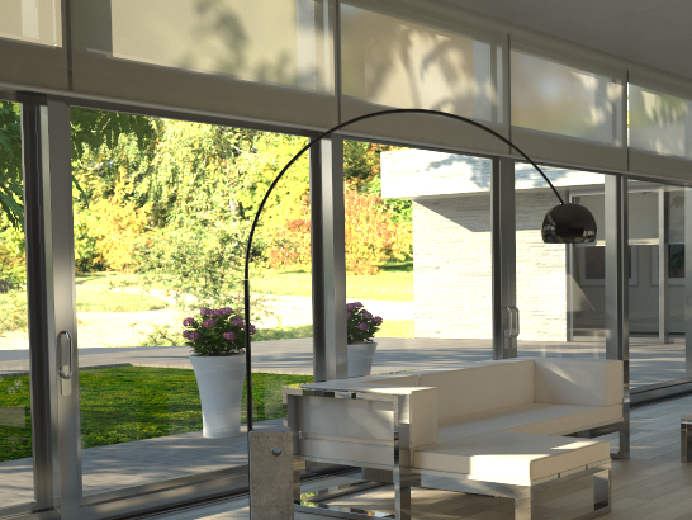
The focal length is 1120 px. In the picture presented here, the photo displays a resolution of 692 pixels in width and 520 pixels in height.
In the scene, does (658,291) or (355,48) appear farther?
(658,291)

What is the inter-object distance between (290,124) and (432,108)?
1389 mm

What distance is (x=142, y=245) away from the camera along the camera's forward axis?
5.94 meters

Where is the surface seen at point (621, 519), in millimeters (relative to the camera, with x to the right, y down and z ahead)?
(1352, 1272, 5364)

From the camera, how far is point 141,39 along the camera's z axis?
578 centimetres

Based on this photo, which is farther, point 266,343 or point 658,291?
point 658,291

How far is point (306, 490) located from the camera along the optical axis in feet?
21.0

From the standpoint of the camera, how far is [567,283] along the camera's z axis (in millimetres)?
9010

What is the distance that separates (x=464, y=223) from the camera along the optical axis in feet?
26.1

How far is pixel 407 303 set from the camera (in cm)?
744

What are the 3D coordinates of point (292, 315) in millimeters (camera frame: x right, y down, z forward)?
(-317, 330, 6750)

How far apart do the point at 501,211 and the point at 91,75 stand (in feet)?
11.7

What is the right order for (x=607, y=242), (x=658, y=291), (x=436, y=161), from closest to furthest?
1. (x=436, y=161)
2. (x=607, y=242)
3. (x=658, y=291)

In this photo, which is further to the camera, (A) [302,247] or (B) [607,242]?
(B) [607,242]

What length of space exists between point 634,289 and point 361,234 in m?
3.94

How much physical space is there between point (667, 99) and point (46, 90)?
6611 millimetres

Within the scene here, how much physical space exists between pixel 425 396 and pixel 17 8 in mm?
2583

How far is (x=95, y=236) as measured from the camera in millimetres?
5731

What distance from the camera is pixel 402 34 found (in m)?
7.35

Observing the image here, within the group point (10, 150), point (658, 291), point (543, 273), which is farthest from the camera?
point (658, 291)

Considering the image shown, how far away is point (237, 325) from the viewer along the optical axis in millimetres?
6422

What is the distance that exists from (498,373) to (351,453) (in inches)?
62.7

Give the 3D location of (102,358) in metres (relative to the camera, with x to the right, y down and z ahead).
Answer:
(-1.21, 0.49, 5.73)
